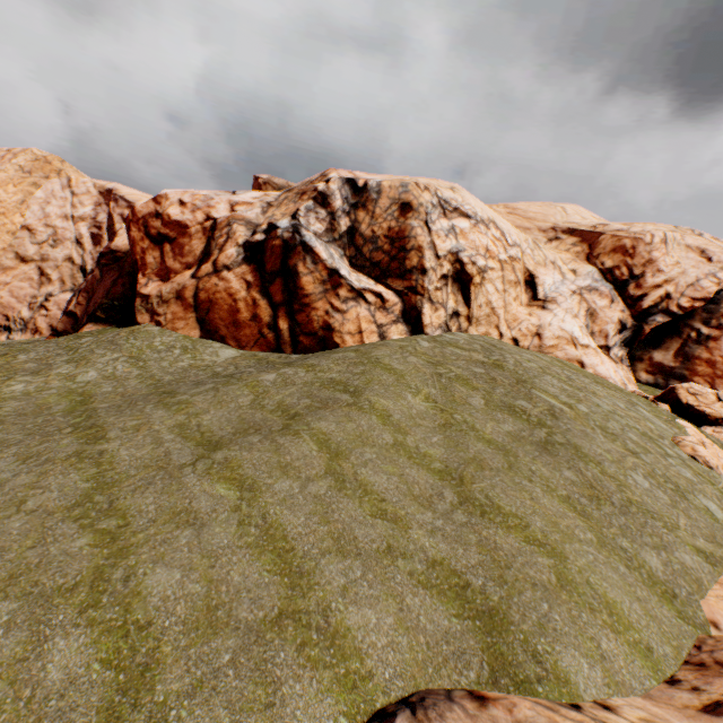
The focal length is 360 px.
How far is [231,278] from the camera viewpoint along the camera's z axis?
2564cm

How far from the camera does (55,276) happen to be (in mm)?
49906

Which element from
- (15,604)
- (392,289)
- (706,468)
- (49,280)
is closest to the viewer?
(15,604)

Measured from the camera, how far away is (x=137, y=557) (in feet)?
26.8

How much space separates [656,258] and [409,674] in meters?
40.1

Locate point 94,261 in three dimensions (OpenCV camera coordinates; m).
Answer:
(-36.33, -13.59, 49.16)

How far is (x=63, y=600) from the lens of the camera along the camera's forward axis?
711 cm

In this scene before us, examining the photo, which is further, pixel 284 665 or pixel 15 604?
pixel 15 604

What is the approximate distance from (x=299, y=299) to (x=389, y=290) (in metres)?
6.06

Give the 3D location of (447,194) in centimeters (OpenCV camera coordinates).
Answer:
(640, -1234, 2677)

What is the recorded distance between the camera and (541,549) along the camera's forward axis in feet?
31.9

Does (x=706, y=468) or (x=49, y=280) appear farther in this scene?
(x=49, y=280)

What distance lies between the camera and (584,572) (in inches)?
372

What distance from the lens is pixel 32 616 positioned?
267 inches

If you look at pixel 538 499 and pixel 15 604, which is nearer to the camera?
pixel 15 604

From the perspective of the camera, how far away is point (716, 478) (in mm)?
16703

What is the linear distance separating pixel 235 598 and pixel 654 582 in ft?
37.7

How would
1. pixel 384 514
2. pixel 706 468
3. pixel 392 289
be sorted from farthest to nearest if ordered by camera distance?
pixel 392 289 → pixel 706 468 → pixel 384 514

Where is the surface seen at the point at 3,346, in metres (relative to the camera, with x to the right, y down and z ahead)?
(-27.85, -1.19, 28.16)

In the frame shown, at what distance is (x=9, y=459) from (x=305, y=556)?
10866 mm

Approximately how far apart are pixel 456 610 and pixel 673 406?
1061 inches

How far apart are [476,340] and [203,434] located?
18485 millimetres

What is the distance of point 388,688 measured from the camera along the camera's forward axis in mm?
6445
